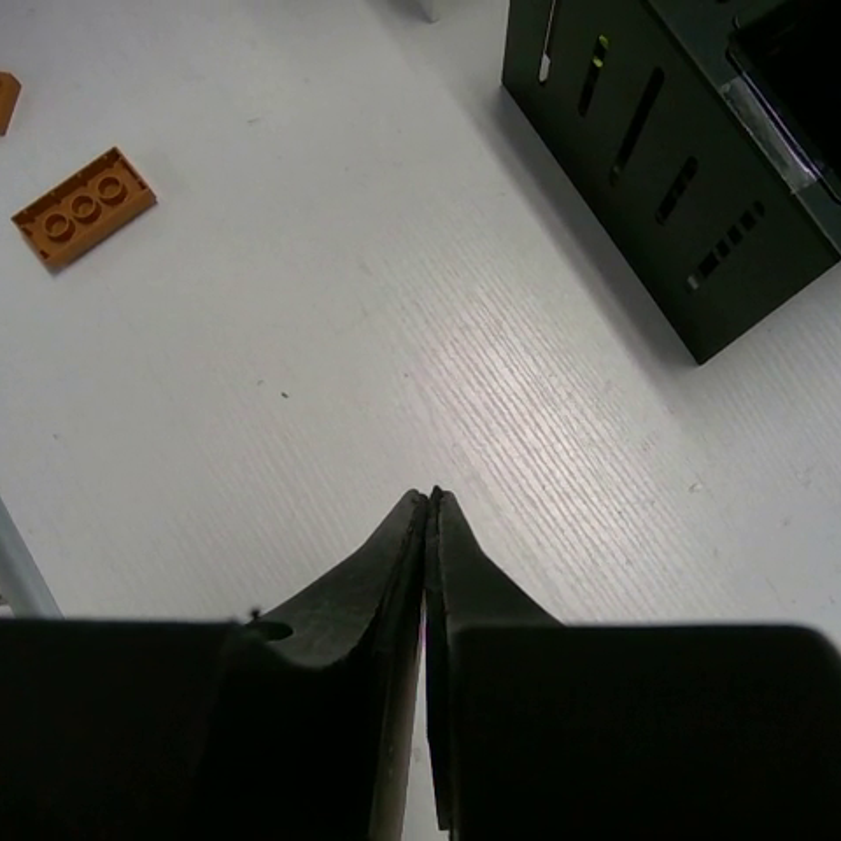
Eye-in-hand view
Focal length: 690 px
With 4.1 in more along my pointing direction, would I still be short of the brown-orange studded brick near [74, 218]?
Answer: Yes
How far does the brown-orange studded brick near [74, 218] sit to either side of the jaws?
Answer: Looks like 7.5 in to the left.
